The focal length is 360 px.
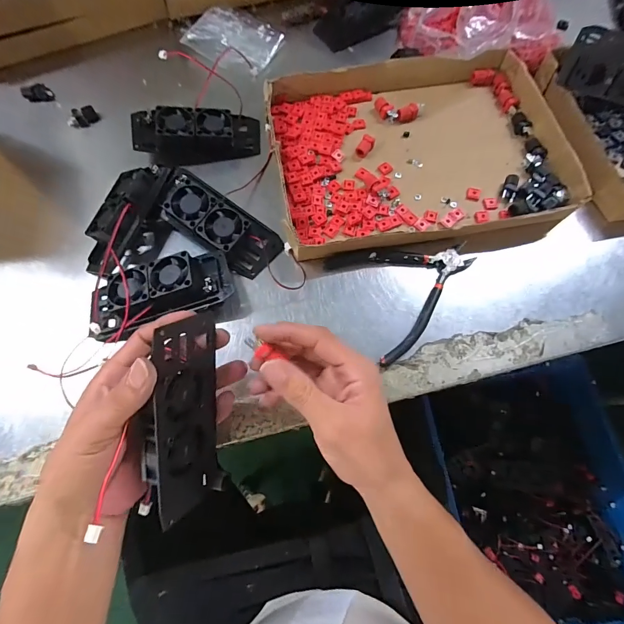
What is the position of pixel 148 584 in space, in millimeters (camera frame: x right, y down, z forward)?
(-207, 346, 454)

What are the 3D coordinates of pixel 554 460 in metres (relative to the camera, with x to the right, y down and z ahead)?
(0.539, 0.331, 0.796)

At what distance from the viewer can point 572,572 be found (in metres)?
0.769

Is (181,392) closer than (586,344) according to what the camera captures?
Yes

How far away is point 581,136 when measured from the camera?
39.2cm

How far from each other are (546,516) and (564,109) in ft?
2.669

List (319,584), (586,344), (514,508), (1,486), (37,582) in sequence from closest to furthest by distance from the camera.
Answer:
(37,582), (1,486), (586,344), (319,584), (514,508)

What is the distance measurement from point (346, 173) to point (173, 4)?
34.9 centimetres

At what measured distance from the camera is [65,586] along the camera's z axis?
229 millimetres

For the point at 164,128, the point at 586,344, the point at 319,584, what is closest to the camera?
the point at 586,344

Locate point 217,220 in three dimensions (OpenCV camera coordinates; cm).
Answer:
(-9.4, -9.1, 35.4)

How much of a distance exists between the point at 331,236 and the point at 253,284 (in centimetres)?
9.6

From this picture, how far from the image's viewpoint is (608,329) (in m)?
0.345

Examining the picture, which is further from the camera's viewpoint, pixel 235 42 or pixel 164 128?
pixel 235 42

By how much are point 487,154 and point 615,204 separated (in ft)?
0.460

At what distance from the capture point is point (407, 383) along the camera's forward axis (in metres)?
0.331

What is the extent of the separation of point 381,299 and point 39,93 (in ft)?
1.589

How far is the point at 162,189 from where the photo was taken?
0.374 m

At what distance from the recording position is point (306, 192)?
1.284 feet

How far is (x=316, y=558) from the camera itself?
18.34 inches

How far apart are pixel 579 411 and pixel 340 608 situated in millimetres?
765

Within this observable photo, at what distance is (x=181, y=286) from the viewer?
1.043 feet
